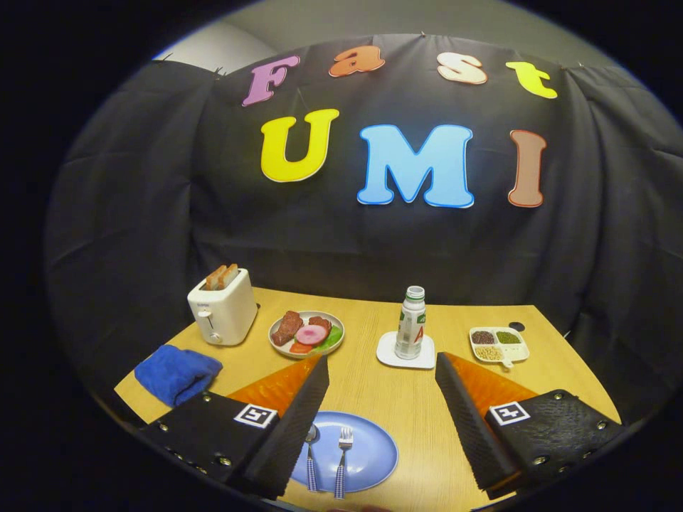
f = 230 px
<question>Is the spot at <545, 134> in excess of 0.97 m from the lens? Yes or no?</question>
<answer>no</answer>
